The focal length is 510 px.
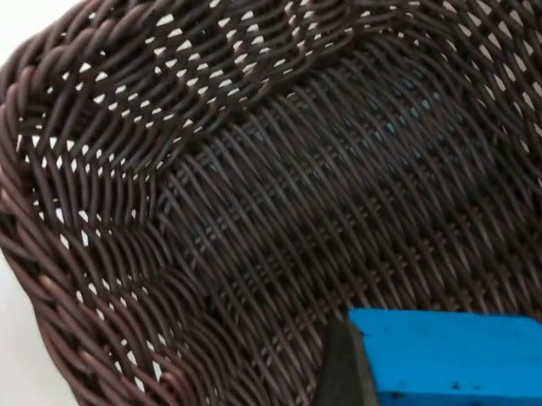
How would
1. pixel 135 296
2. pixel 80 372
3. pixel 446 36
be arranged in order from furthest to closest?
pixel 446 36 > pixel 135 296 > pixel 80 372

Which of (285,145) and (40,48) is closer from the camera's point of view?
(40,48)

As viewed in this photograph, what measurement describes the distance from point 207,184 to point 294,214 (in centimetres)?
3.4

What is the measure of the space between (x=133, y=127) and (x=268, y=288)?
0.245 feet

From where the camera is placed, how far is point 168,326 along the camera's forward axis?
0.17 m

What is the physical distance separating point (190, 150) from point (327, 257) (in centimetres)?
6.4

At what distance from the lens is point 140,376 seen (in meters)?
0.15

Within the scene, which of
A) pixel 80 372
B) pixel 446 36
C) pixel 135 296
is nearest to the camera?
pixel 80 372

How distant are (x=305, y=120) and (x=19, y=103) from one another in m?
0.10

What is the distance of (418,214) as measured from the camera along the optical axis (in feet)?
0.62

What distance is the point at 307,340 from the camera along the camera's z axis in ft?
0.61

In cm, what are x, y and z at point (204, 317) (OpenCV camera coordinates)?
(-2.4, 3.6, 18.6)

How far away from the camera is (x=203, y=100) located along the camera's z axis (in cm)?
18.4

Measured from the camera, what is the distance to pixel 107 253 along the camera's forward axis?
164mm

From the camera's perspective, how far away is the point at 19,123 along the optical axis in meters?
0.15

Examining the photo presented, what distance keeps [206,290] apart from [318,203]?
0.171 feet

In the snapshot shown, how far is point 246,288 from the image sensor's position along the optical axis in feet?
0.62

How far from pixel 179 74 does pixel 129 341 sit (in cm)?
8.7

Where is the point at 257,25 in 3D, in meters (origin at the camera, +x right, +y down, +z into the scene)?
(-0.004, -0.063, 0.170)

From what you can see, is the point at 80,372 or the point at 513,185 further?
the point at 513,185

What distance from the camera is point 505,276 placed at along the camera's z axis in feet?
0.62

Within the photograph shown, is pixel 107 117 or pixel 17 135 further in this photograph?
pixel 107 117

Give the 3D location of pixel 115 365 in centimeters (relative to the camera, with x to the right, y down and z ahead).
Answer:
(-4.3, 4.1, 14.4)
